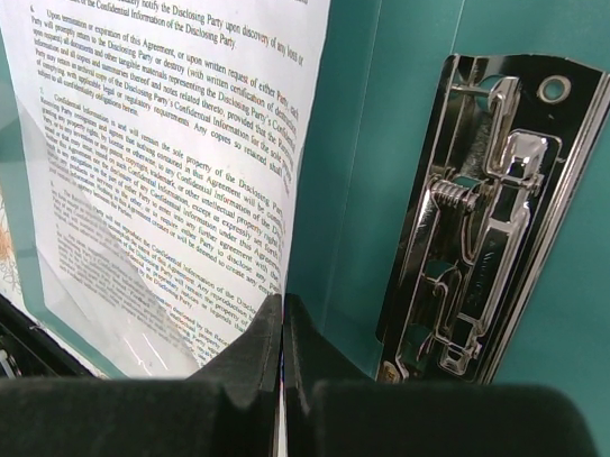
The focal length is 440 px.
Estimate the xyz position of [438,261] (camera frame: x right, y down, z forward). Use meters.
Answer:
(0.035, 0.009, 0.118)

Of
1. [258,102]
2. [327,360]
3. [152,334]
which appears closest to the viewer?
[327,360]

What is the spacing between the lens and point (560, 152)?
0.099m

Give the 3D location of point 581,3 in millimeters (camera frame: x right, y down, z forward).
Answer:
(55, -45, 92)

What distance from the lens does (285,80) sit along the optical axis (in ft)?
0.431

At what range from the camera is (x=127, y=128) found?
17.8cm

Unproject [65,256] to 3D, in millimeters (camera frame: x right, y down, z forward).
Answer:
(-137, 16, 246)

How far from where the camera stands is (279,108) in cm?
13.5

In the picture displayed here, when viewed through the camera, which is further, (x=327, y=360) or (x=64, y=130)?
(x=64, y=130)

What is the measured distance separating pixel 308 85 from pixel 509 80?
0.053 meters

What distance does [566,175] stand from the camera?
0.099m

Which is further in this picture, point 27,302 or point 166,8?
point 27,302

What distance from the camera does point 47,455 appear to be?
0.029 metres

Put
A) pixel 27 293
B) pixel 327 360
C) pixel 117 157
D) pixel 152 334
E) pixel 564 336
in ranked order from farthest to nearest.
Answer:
1. pixel 27 293
2. pixel 152 334
3. pixel 117 157
4. pixel 564 336
5. pixel 327 360

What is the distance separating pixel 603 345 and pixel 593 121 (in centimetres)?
5.3

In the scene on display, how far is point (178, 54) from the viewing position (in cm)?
15.0

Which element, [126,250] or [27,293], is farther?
[27,293]

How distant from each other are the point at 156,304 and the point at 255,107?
114 millimetres

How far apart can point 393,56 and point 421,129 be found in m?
0.020

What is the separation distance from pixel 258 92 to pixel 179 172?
50 millimetres

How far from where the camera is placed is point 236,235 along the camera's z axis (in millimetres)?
160

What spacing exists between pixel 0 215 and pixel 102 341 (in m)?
0.115

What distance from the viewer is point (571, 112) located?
96 millimetres
